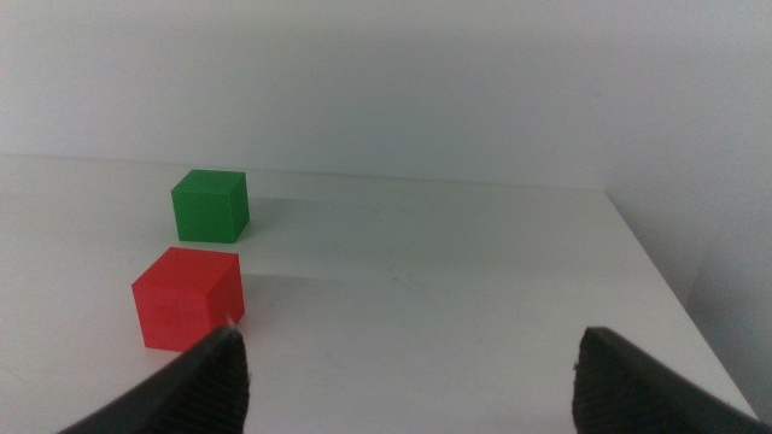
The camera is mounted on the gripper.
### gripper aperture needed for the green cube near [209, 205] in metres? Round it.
About 0.07 meters.

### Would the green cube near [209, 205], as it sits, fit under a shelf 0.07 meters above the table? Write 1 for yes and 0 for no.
1

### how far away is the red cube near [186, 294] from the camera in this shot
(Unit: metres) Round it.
Close to 0.34 meters.

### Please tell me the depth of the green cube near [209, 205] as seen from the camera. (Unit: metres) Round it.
Close to 0.49 meters.

